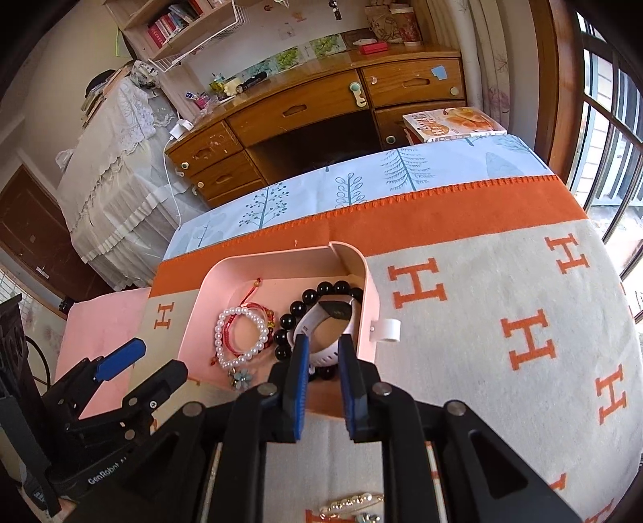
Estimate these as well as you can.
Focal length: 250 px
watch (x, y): 338,307
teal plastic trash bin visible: No.
